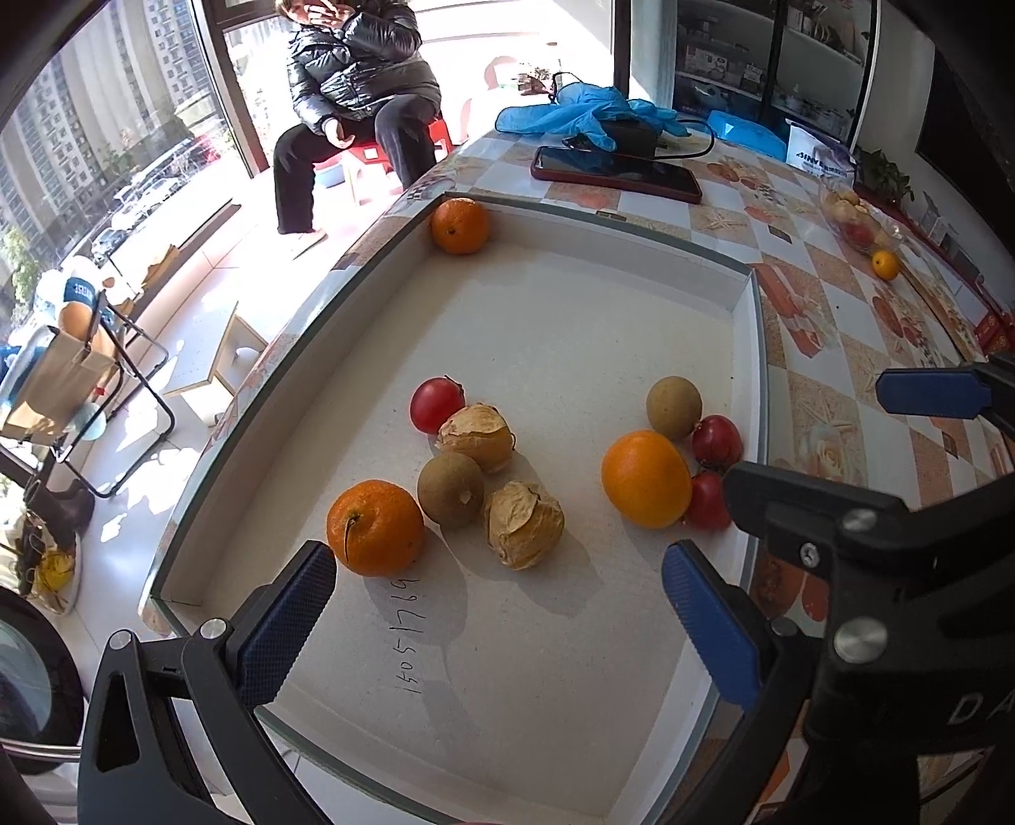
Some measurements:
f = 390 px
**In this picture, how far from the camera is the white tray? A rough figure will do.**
0.15 m.

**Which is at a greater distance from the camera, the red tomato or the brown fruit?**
The red tomato.

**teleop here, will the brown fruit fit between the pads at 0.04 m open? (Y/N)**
Y.

